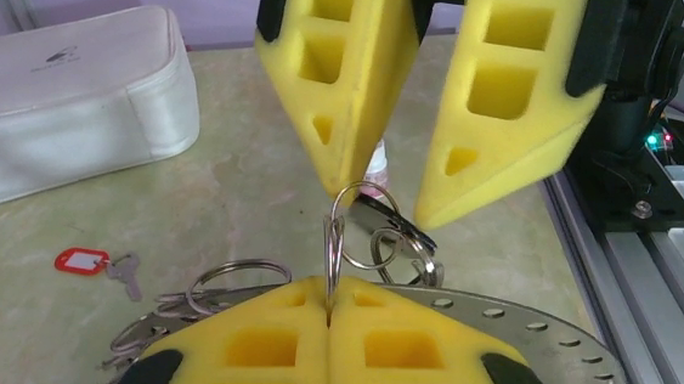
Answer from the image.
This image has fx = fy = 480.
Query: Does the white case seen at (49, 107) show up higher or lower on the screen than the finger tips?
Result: higher
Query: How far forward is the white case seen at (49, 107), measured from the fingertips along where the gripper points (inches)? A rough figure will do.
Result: 12
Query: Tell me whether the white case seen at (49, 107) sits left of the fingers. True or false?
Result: true
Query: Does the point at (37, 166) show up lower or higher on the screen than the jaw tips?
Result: higher
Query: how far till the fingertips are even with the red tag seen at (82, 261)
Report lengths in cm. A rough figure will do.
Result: 21
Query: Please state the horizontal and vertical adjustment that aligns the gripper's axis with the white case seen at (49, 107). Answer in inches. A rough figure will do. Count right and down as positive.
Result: -10, 5
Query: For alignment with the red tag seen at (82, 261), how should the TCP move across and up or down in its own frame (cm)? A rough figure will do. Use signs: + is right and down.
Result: -20, 21
